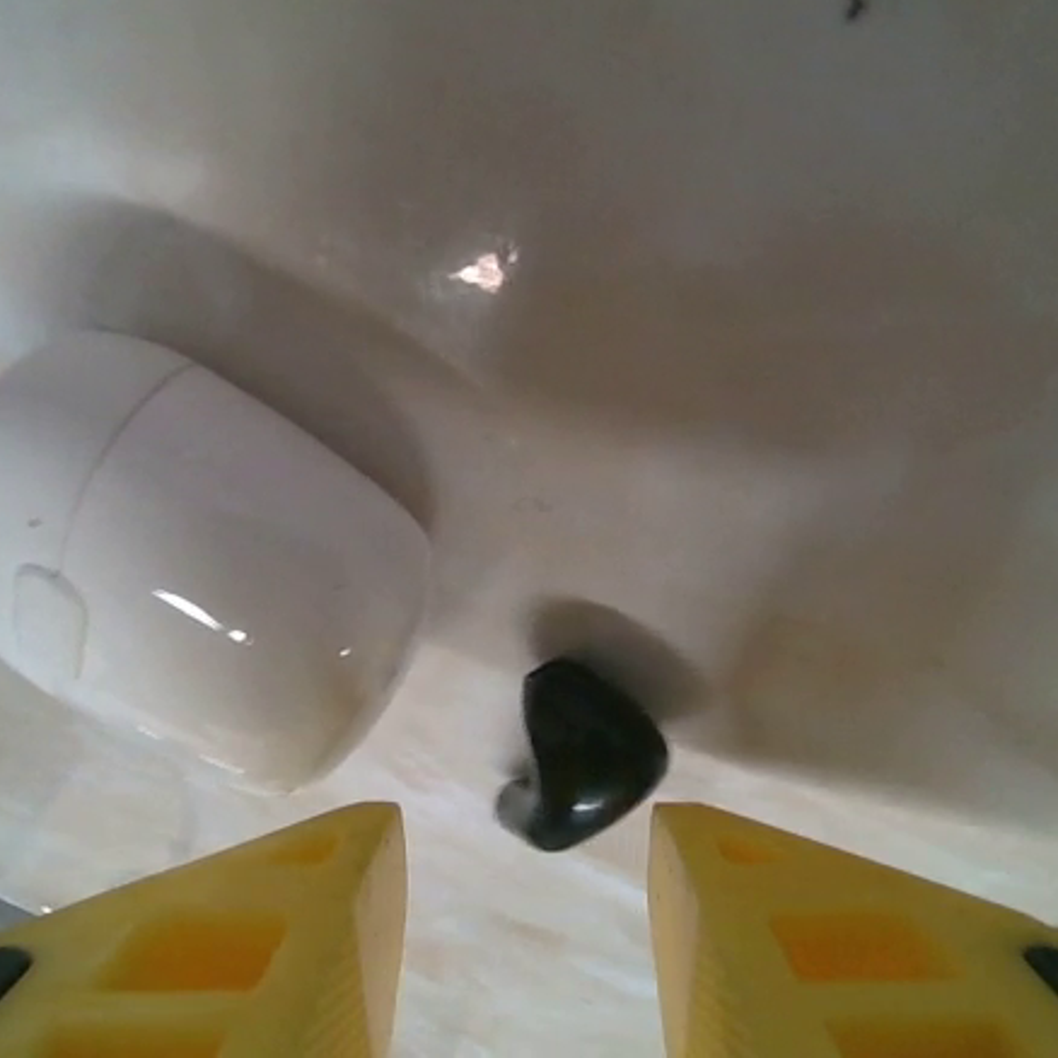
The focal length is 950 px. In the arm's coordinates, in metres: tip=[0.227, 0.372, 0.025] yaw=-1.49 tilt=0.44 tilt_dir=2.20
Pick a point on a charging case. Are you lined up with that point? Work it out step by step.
Charging case: pixel (187, 539)
Going straight down, the gripper lands at: (543, 813)
Offset right in the picture ≈ -0.029 m
Offset up in the picture ≈ 0.033 m
Picture right, in the arm's axes = (cos(yaw), sin(yaw)) = (cos(-1.49), sin(-1.49)) = (0.081, -0.997)
Picture up, in the arm's axes = (-sin(yaw), cos(yaw)) = (0.997, 0.081)
Move = offset right * picture right + offset up * picture up = -0.029 * (0.081, -0.997) + 0.033 * (0.997, 0.081) = (0.031, 0.032) m
New position = tip + move = (0.227, 0.372) + (0.031, 0.032) = (0.258, 0.404) m
Length of the move = sqrt(0.031^2 + 0.032^2) = 0.045 m
Lined up (within 0.02 m)? 0.045 >= 0.02, so no
